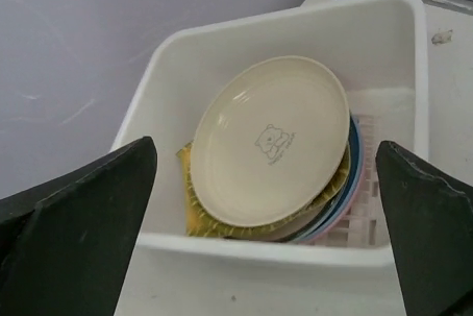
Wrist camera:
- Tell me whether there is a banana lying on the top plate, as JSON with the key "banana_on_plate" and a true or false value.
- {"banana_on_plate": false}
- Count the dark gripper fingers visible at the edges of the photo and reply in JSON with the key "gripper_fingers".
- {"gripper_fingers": 2}
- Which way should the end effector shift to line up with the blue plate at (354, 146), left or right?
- The blue plate at (354, 146)? right.
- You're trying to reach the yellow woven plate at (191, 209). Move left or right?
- From what I can see, left.
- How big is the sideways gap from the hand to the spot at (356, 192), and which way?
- Roughly 8.3 cm right for the spot at (356, 192).
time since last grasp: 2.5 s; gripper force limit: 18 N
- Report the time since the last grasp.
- 2.5 s
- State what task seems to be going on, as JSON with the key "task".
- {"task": "picking up a plate from, or placing it in, a white bin"}
